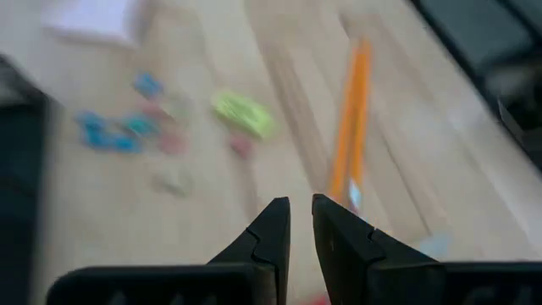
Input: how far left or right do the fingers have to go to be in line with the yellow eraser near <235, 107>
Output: From here, 41 millimeters left.
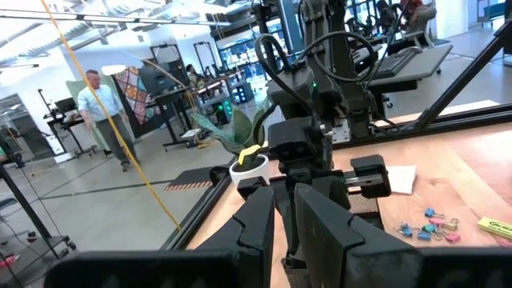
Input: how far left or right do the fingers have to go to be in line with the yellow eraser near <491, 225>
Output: From here, 303 millimeters right.
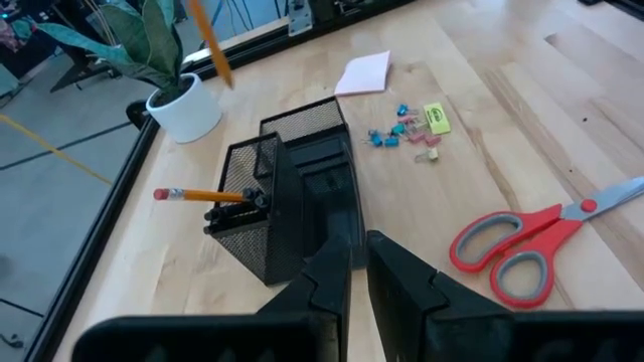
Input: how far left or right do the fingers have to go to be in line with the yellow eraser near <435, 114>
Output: From here, 120 millimeters right.
